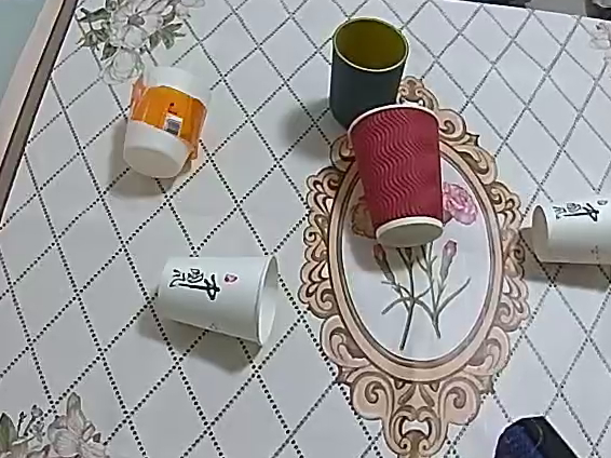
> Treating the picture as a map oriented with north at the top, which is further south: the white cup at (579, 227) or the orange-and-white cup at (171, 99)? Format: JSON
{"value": "the white cup"}
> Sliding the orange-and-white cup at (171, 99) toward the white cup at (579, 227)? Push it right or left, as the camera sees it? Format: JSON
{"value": "right"}
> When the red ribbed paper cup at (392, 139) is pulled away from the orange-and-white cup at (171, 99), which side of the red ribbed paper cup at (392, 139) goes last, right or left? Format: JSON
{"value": "left"}
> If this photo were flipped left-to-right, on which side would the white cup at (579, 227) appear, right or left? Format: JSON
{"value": "left"}
